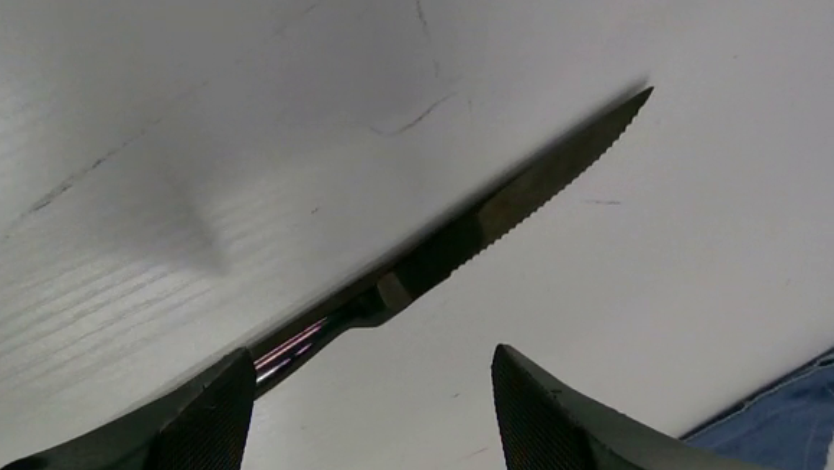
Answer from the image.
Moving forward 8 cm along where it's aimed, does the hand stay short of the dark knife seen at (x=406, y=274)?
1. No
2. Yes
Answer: 1. No
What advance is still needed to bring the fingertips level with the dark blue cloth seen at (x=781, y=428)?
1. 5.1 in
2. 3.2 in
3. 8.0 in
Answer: 2. 3.2 in
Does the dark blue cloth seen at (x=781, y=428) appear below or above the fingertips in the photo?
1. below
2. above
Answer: 1. below
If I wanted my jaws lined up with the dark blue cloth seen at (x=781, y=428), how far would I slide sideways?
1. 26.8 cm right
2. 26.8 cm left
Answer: 1. 26.8 cm right
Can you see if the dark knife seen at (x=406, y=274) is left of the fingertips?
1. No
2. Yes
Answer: 1. No
